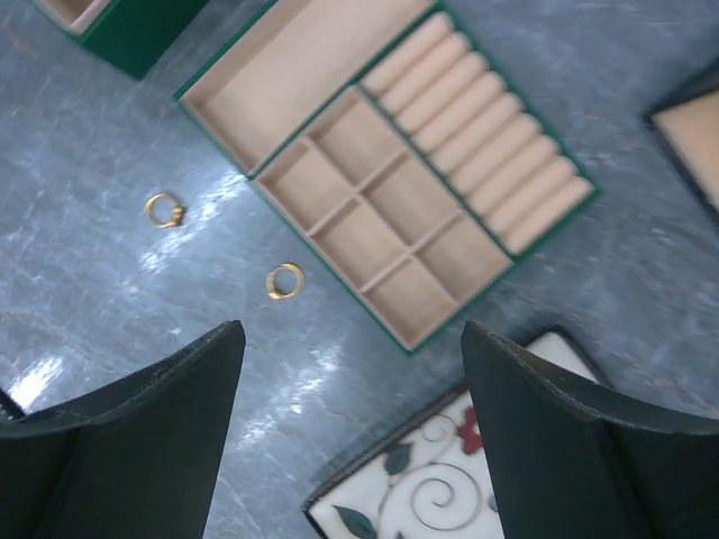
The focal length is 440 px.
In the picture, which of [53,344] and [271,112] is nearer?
[271,112]

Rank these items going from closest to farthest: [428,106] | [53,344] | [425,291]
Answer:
[428,106] < [425,291] < [53,344]

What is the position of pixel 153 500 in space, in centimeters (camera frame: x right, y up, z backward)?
(-3.9, -4.4, -8.4)

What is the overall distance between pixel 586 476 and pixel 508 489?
4.1 centimetres

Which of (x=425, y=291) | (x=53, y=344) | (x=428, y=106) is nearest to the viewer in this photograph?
(x=428, y=106)

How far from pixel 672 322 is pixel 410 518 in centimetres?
21.9

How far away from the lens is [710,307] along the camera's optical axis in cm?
28.7

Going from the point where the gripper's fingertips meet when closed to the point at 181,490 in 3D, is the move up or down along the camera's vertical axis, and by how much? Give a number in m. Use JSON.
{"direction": "down", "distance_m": 0.028}

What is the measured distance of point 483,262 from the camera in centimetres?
27.8

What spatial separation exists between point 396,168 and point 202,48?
146mm

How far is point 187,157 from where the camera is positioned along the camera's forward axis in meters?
0.29

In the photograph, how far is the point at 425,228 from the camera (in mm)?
280

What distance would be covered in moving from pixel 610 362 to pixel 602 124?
156 millimetres

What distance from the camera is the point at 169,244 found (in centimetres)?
29.4

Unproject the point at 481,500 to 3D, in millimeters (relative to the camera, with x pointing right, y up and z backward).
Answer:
(84, -156, -295)

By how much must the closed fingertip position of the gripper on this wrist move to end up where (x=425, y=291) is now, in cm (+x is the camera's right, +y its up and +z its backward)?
(4.5, 0.7, -13.3)

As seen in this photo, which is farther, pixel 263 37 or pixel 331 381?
pixel 331 381

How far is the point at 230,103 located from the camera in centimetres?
27.8

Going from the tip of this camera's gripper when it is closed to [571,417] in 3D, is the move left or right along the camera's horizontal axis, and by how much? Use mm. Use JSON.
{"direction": "right", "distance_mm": 39}

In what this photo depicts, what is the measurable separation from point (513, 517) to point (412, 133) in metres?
0.21

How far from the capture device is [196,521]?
0.11 metres

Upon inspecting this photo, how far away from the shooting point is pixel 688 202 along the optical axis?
0.28 metres

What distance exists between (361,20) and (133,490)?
10.89 inches

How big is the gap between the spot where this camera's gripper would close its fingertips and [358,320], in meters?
0.15

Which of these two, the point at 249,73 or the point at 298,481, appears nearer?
the point at 249,73

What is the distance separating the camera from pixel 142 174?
0.29 m

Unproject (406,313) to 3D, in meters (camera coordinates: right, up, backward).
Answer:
(0.031, -0.028, -0.283)
